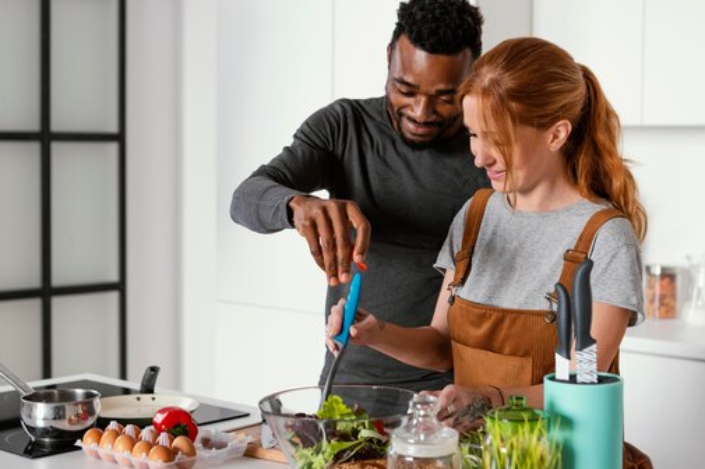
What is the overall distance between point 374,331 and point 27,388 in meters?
0.67

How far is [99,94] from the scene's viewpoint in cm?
488

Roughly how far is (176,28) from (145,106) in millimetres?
362

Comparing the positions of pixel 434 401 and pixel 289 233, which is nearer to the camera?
pixel 434 401

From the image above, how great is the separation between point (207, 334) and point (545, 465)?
3.81m

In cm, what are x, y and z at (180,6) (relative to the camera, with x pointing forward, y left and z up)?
(510, 72, 96)

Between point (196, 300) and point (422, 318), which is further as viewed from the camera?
point (196, 300)

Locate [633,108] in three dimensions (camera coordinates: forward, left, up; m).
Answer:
(3.84, -0.89, 0.40)

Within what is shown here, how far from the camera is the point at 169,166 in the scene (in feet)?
16.8

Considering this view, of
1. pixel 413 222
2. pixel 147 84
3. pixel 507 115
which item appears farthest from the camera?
pixel 147 84

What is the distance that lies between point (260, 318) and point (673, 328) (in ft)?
5.20

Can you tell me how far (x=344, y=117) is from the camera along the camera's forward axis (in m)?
2.63

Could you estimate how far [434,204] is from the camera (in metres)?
2.54

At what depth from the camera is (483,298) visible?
2191 mm

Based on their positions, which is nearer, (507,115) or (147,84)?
(507,115)

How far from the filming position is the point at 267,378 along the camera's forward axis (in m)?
4.59

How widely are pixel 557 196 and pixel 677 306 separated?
75.8 inches

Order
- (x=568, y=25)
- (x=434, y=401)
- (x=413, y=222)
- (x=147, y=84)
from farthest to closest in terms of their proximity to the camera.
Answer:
1. (x=147, y=84)
2. (x=568, y=25)
3. (x=413, y=222)
4. (x=434, y=401)

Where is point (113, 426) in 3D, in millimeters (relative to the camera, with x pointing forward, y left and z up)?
(2021, 397, -319)

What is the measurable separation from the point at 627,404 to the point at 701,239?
73 centimetres

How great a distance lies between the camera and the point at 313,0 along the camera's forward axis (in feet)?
14.2

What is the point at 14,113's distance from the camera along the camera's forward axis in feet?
15.3

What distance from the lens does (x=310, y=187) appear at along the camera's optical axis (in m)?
2.57
